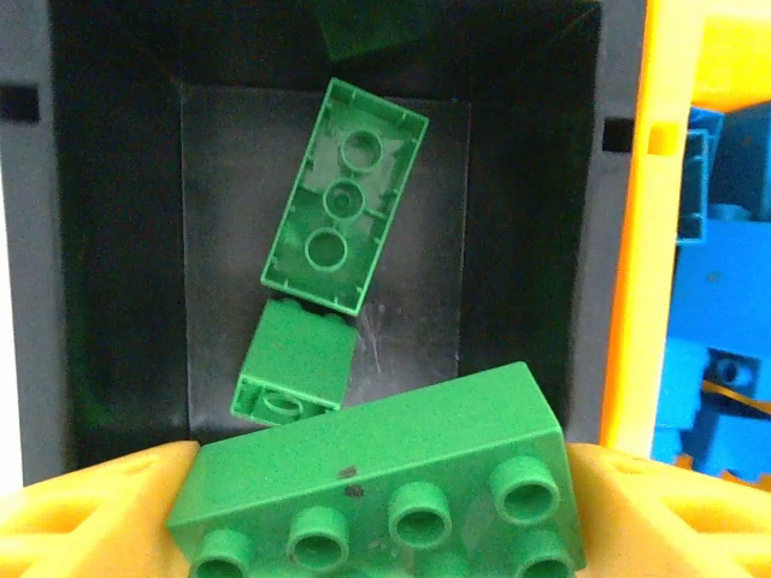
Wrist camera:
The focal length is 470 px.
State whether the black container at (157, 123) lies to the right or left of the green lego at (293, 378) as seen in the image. left
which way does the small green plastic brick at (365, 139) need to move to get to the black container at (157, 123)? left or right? left
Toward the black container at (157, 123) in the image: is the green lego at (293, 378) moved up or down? up
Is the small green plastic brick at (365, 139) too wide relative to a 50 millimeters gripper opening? No.
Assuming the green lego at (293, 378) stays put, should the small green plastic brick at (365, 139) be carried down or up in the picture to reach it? down
